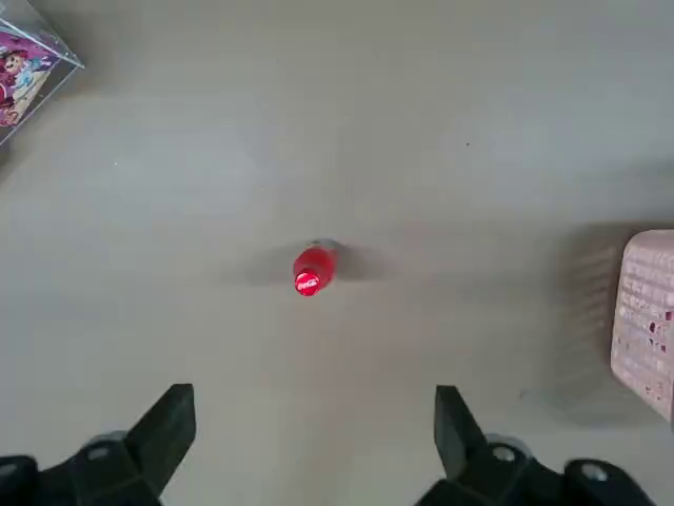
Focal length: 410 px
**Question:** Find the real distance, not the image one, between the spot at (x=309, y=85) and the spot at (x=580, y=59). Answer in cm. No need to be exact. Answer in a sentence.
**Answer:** The segment joining the spot at (x=309, y=85) and the spot at (x=580, y=59) has a length of 37 centimeters.

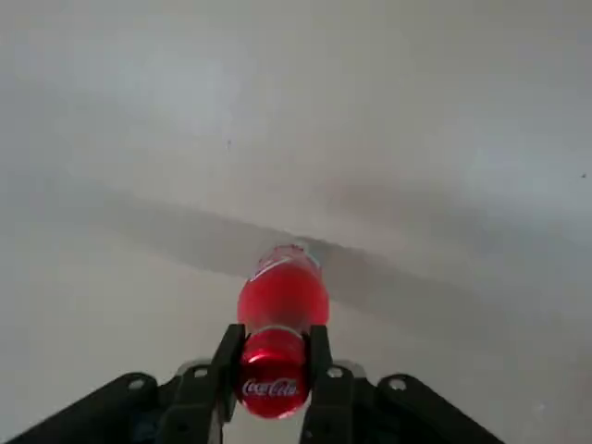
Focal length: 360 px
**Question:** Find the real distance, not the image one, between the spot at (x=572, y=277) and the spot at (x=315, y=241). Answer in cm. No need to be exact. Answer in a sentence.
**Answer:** The segment joining the spot at (x=572, y=277) and the spot at (x=315, y=241) has a length of 23 centimeters.

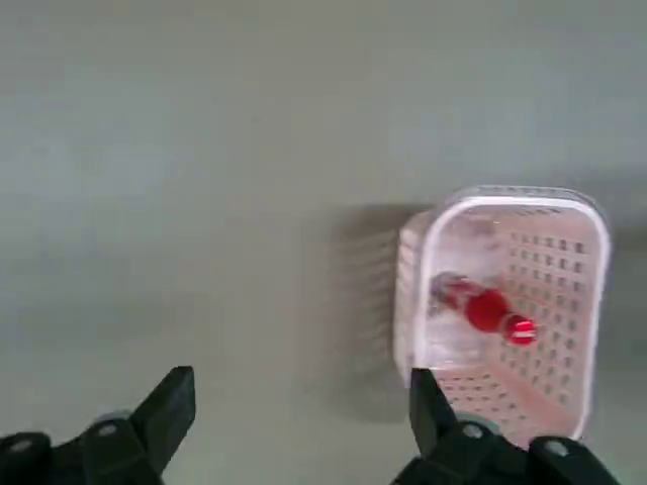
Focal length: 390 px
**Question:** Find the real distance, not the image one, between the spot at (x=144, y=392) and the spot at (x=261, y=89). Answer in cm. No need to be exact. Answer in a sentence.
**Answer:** The segment joining the spot at (x=144, y=392) and the spot at (x=261, y=89) has a length of 44 centimeters.

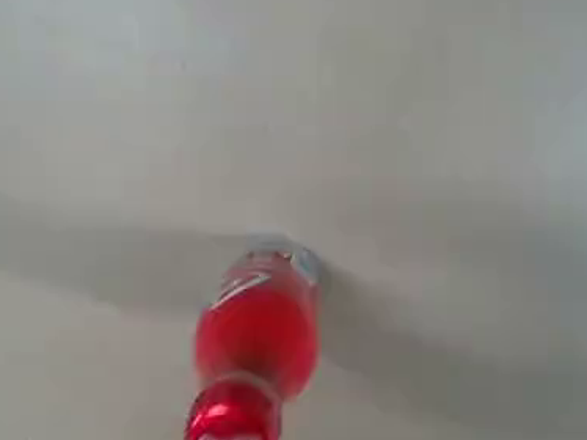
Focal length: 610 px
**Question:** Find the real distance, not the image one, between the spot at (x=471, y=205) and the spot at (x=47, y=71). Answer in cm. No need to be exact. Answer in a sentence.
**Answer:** The segment joining the spot at (x=471, y=205) and the spot at (x=47, y=71) has a length of 26 centimeters.

